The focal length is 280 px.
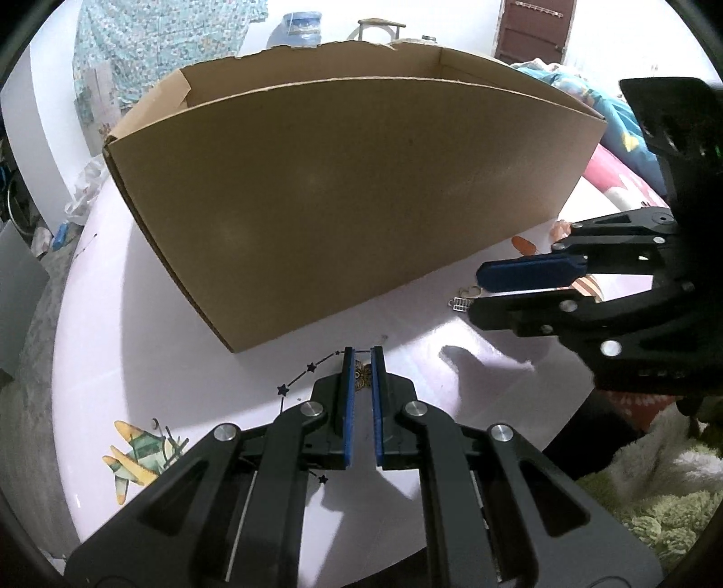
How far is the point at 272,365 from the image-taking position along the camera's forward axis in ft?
0.413

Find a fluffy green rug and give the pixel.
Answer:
(654, 511)

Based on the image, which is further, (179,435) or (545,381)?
(545,381)

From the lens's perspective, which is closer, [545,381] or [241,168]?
[241,168]

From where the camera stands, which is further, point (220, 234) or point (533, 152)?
point (533, 152)

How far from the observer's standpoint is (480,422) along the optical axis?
114 millimetres

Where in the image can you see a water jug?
(300,30)

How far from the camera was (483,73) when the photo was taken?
21.1 cm

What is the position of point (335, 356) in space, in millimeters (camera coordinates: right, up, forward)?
(-14, -34, 132)

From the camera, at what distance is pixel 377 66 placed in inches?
9.09

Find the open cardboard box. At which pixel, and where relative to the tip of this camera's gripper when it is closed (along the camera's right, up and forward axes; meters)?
[361,203], offset (0.000, 0.063, -0.039)

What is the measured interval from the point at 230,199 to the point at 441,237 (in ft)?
0.340

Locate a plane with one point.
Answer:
(135, 457)

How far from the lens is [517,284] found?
0.125 meters

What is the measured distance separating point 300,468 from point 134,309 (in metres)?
0.156

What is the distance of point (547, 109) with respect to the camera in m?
0.087

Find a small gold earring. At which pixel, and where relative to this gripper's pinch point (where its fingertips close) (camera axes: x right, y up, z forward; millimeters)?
[362, 376], offset (0, -7, -4)

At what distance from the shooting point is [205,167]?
55 millimetres

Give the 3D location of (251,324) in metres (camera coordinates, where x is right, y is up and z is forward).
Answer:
(-0.050, -0.016, 0.116)

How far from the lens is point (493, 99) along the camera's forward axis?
0.074 metres

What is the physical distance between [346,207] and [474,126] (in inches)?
2.21

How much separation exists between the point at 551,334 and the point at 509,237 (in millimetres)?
117
